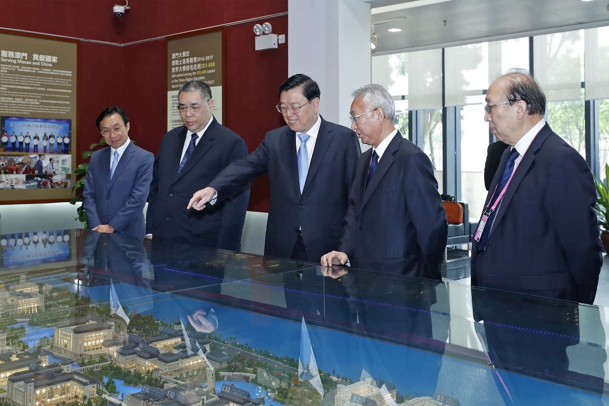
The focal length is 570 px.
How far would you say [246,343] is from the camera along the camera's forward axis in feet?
4.16

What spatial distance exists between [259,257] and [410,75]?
430 inches

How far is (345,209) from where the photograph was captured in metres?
2.93

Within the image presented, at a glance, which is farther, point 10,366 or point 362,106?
point 362,106

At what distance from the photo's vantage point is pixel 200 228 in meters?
3.32

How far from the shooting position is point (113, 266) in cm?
206

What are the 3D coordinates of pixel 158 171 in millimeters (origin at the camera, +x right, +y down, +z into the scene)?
(-900, -192, 3518)

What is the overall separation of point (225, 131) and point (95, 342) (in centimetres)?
234

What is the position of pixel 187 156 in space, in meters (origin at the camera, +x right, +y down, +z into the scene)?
(-0.70, -0.28, 3.40)

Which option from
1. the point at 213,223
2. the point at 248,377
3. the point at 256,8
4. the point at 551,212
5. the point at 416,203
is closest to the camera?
the point at 248,377

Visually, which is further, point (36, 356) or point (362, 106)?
point (362, 106)

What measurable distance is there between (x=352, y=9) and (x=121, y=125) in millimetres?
1897

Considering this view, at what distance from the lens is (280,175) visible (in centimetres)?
296

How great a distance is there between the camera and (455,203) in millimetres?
8703

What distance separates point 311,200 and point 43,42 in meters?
3.93

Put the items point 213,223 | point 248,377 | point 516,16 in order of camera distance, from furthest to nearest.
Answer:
point 516,16 > point 213,223 > point 248,377

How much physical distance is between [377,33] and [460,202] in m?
2.87

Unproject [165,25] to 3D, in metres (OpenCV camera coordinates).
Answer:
(-1.35, -1.73, 5.57)

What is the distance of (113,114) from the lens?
3.73m

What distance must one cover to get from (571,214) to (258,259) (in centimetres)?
111

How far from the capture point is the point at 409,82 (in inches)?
490

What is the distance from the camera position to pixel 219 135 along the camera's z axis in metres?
3.42

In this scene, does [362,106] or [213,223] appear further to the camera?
[213,223]
